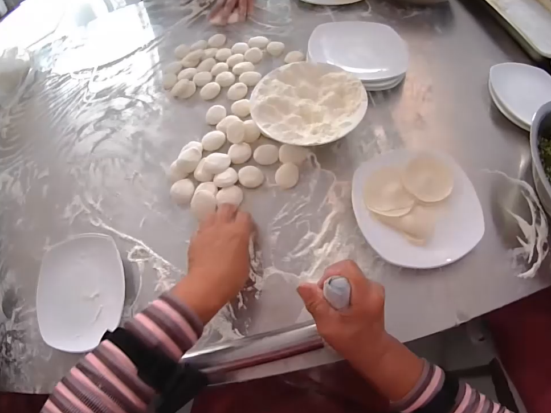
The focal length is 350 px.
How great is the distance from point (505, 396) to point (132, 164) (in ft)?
2.591

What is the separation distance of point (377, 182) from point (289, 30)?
418 millimetres

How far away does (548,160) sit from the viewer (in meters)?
0.433

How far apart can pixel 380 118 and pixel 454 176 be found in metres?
0.164

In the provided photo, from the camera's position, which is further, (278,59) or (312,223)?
(278,59)

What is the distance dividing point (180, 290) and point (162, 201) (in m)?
0.213

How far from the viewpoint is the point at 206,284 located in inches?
13.57

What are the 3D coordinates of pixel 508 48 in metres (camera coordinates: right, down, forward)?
(0.559, -0.400, 0.656)

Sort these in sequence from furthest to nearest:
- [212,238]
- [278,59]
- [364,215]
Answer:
[278,59] → [364,215] → [212,238]

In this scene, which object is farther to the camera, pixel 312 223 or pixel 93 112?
pixel 93 112

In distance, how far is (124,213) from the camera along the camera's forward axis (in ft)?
1.727

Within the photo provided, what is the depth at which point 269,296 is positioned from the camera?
43.9 centimetres

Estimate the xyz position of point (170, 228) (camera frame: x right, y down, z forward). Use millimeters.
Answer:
(-154, 31, 498)

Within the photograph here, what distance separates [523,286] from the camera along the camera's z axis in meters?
0.397

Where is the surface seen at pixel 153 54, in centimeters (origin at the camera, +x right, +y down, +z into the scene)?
(-28.8, -34.3, 71.5)

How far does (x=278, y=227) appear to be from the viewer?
0.480 m

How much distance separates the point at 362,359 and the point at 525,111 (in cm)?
54.0

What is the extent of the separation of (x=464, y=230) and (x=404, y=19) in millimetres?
538

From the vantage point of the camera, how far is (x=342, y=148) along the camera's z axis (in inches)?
20.88

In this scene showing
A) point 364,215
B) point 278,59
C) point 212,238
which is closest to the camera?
point 212,238

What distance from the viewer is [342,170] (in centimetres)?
50.6

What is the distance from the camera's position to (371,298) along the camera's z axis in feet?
1.010
